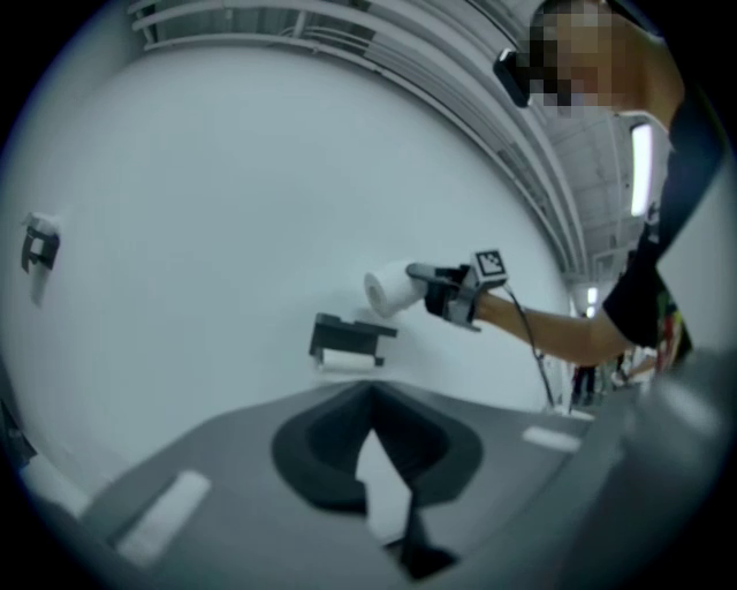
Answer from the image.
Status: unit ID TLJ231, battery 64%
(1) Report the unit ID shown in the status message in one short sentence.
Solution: The unit ID is TLJ231.
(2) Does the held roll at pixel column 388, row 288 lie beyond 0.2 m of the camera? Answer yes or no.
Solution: Yes.
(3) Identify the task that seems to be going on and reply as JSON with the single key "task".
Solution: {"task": "placing a white paper roll on a wall-mounted holder"}
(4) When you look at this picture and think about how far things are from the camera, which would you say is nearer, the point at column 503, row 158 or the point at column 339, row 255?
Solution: The point at column 339, row 255.
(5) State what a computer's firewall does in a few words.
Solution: Filters network traffic
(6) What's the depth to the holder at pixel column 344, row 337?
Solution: About 0.415 m.
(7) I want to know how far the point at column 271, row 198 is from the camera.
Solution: About 0.380 m.
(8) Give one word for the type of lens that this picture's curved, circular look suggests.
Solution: Fisheye
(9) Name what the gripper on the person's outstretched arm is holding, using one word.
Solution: Roll
